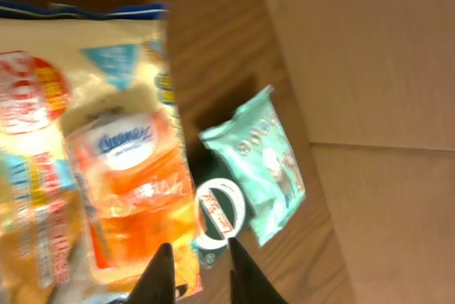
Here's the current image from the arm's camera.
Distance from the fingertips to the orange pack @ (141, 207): 5.9 centimetres.
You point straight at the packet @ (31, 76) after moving 7.8 centimetres to the left and 4.9 centimetres up.
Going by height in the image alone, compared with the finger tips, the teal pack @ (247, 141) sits higher.
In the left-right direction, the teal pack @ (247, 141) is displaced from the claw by 4.4 centimetres to the right.
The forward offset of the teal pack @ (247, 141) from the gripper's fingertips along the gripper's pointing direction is 15.1 centimetres.
